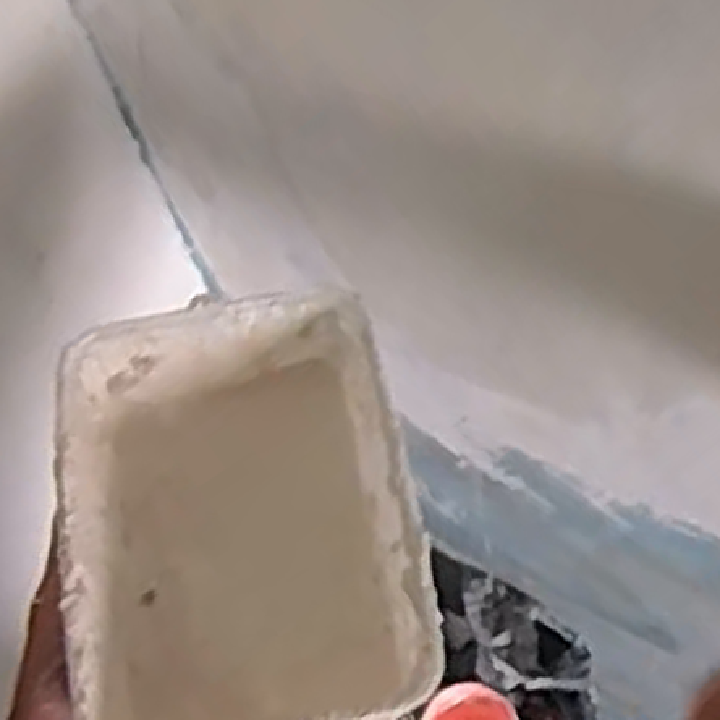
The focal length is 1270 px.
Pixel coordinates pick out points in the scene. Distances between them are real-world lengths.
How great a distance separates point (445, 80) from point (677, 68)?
12.7 cm

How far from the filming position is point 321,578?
477 mm

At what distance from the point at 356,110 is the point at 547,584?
525mm

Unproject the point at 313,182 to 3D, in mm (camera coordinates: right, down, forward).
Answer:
(-24, -93, 658)

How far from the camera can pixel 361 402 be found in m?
0.502

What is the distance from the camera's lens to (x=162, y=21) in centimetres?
61.1

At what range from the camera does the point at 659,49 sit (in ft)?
1.336

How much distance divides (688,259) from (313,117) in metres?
0.198

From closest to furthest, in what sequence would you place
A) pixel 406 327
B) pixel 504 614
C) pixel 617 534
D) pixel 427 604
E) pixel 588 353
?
pixel 427 604 → pixel 588 353 → pixel 406 327 → pixel 617 534 → pixel 504 614

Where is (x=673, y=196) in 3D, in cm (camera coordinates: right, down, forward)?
(12.0, -6.2, 47.9)

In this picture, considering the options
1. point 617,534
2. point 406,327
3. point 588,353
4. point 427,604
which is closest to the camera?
point 427,604

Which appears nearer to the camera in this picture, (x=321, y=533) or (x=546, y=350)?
(x=321, y=533)

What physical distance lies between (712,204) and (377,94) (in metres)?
0.161

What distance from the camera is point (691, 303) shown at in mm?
545

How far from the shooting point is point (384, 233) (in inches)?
25.93

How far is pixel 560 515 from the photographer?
0.843 metres

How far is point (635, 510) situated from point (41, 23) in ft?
1.415

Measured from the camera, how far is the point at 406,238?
0.648 metres

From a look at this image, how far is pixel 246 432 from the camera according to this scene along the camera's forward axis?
51.8cm

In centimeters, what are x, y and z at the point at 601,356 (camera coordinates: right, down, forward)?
(11.8, -0.2, 61.8)

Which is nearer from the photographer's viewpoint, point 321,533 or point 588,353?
point 321,533

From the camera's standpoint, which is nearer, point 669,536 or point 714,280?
point 714,280

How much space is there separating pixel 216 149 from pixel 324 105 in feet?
0.388
